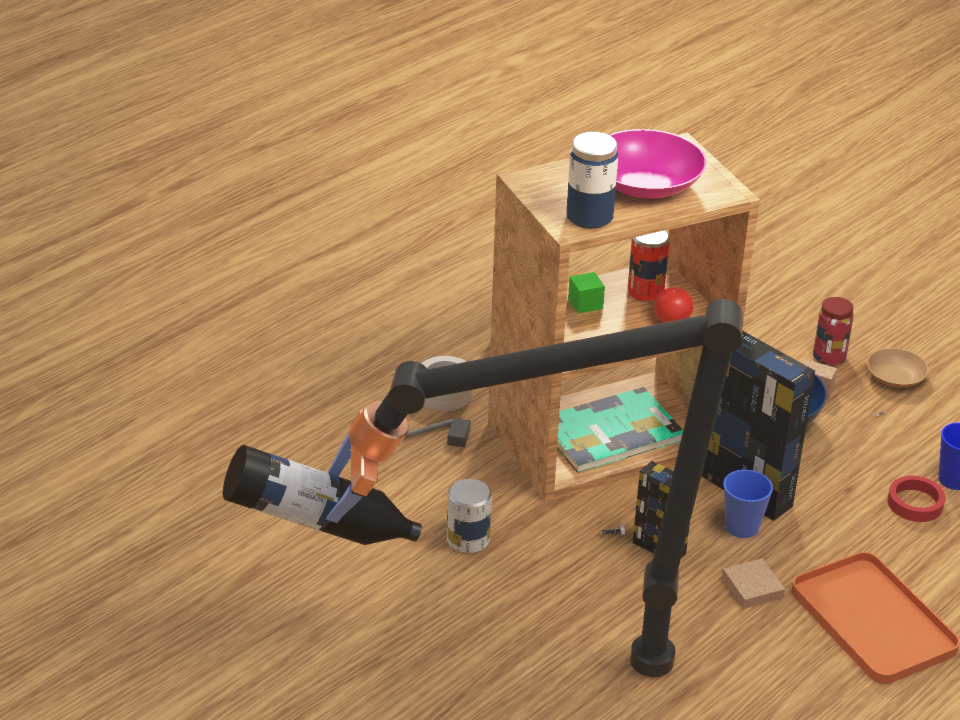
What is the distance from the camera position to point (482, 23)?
15.645 feet

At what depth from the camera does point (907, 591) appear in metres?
3.084

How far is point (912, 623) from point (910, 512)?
26.3 centimetres

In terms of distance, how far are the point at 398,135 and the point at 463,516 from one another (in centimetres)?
143.5

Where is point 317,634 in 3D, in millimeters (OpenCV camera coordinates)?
(-262, 443, 2990)

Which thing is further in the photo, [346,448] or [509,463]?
[509,463]

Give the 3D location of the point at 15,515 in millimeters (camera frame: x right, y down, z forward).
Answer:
(-802, 269, 3202)

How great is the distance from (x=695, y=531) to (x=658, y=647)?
35.3 centimetres

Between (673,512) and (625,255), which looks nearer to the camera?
(673,512)

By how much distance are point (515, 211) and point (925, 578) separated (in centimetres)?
92.9

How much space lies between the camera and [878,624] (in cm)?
303.6

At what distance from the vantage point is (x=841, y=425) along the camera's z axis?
3462mm

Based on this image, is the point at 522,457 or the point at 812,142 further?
the point at 812,142

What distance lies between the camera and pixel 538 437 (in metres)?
3.225

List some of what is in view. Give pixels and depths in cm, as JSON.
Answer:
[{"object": "bowl", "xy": [656, 163], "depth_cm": 314.8}, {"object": "box", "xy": [753, 583], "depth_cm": 307.8}]

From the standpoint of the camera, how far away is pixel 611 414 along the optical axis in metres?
3.415

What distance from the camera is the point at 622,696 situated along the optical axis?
2.897 metres

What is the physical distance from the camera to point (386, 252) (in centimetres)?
389.6
